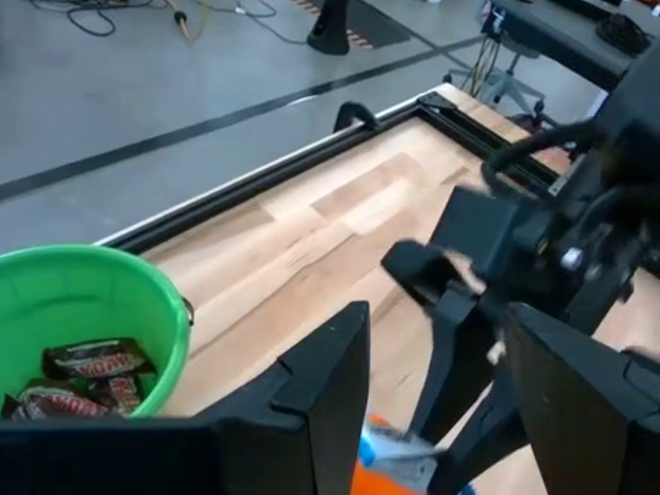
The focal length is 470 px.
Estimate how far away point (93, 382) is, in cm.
38.6
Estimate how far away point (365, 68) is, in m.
2.780
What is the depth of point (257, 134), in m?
2.080
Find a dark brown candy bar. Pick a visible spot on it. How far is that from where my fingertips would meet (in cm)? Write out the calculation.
Where the fingertips would meet: at (440, 322), depth ≈ 11.0 cm
Dark brown candy bar: at (111, 357), depth ≈ 38.3 cm
Forward = object depth - fingertip depth = 38.3 - 11.0 = 27.3 cm
Right of the fingertips ≈ -24.8 cm
Down from the fingertips ≈ 7.8 cm
Straight-line distance = √(forward² + right² + down²) = √(27.3² + (-24.8)² + 7.8²) = 37.7 cm
